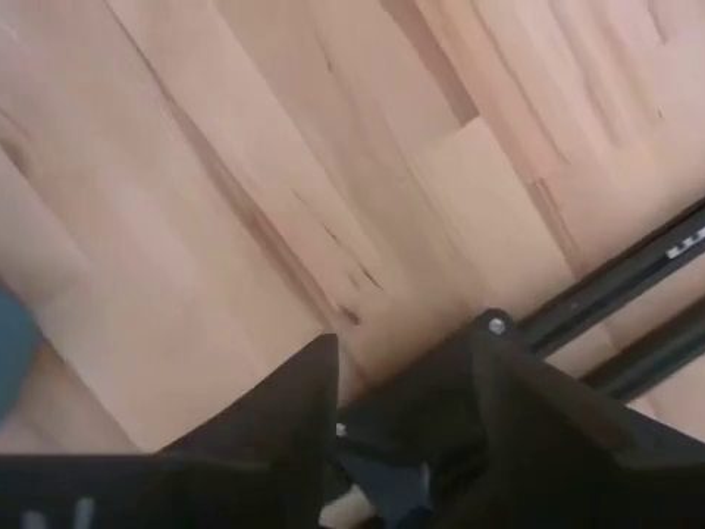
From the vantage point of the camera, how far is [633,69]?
10.63 inches

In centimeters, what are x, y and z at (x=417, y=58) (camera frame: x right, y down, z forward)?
(3.6, -11.5, 26.4)

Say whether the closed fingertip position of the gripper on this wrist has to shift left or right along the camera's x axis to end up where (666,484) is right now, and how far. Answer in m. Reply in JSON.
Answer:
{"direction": "right", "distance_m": 0.019}

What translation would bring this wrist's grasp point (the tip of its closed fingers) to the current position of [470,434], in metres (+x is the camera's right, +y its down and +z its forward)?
(0.041, 0.059, 0.109)

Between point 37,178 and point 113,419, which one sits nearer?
point 37,178

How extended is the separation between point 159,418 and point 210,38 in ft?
0.713

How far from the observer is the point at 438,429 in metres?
0.233

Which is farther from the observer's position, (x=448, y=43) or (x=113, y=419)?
(x=113, y=419)

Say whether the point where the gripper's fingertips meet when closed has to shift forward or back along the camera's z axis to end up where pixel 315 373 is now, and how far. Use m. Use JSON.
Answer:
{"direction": "back", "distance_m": 0.026}

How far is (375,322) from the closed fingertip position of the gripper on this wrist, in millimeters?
174

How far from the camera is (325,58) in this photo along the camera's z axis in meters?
0.261

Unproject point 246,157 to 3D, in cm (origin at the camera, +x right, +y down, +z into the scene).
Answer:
(-5.9, -5.9, 26.6)

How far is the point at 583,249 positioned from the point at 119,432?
11.74 inches

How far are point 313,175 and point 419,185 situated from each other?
0.198ft

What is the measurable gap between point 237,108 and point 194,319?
122mm

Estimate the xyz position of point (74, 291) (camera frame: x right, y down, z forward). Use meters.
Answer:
(-0.157, 0.015, 0.273)

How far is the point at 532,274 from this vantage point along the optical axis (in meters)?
0.282

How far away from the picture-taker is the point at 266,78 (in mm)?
261

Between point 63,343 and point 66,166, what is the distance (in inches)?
3.93

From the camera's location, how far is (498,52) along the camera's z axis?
0.265 meters

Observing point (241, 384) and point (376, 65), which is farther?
point (241, 384)

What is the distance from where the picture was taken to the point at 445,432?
22.7cm

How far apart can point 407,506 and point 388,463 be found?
0.094ft

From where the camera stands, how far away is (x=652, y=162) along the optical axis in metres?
0.277

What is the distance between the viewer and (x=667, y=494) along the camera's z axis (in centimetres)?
4.8
